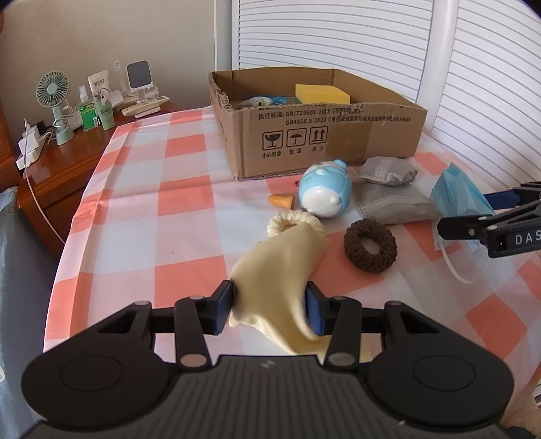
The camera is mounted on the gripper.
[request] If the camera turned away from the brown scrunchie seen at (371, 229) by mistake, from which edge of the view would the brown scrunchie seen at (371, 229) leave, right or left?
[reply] Right.
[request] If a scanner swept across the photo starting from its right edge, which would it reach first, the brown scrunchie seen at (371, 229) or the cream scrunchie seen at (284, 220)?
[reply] The brown scrunchie.
